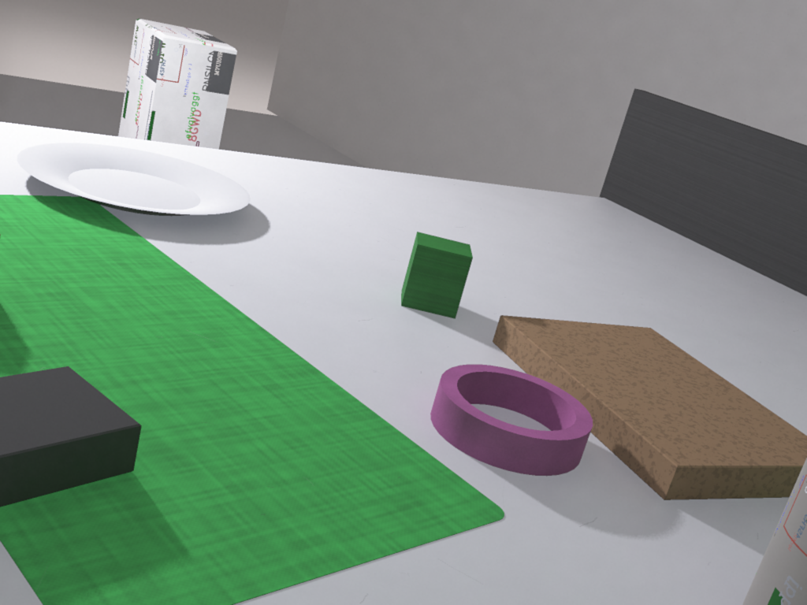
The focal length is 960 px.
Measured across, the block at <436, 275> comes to 0.05 metres.
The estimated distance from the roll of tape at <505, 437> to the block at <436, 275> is 0.24 metres.
